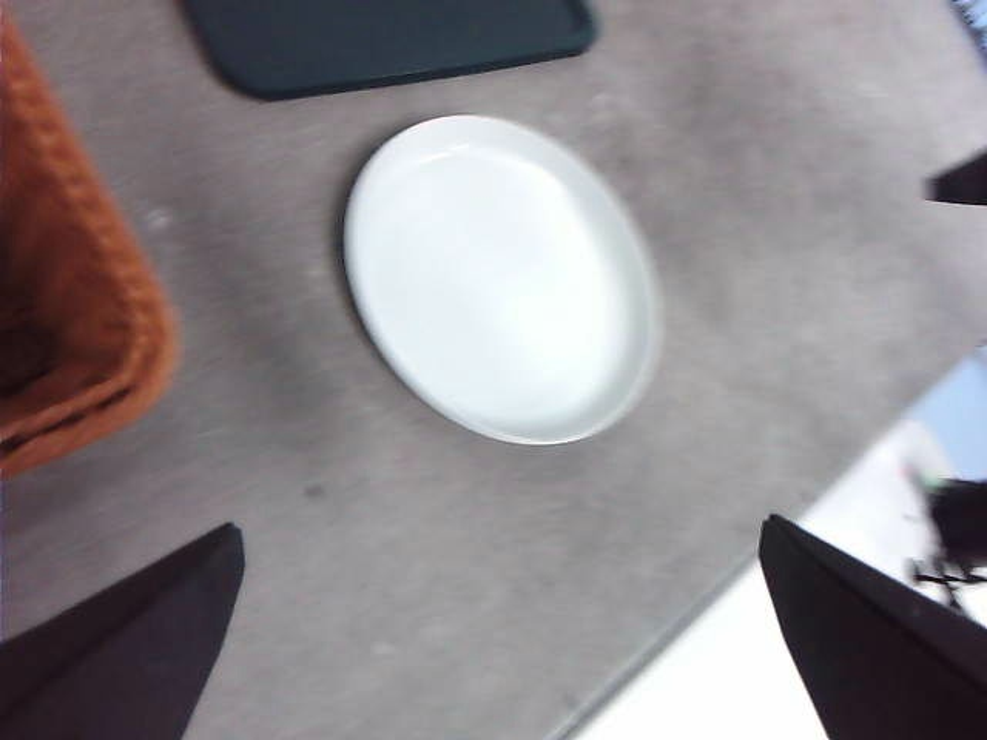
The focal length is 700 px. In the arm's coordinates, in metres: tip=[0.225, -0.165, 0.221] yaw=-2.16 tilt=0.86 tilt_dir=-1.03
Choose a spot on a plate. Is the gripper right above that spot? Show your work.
Plate: at (501, 276)
Going straight down, the gripper lands at: (290, 613)
Gap right in the picture ≈ 0.092 m
Gap up in the picture ≈ 0.178 m
Picture right, in the arm's axes = (cos(yaw), sin(yaw)) = (cos(-2.16), sin(-2.16)) = (-0.556, -0.831)
Picture up, in the arm's axes = (-sin(yaw), cos(yaw)) = (0.831, -0.556)
Move = gap right × picture right + gap up × picture up = 0.092 × (-0.556, -0.831) + 0.178 × (0.831, -0.556) = (0.097, -0.175) m
Target = tip + move = (0.225, -0.165) + (0.097, -0.175) = (0.322, -0.340) m
Distance to move = √(0.097² + (-0.175)²) = 0.200 m
Lined up (within 0.02 m)? 0.200 ≥ 0.02, so no
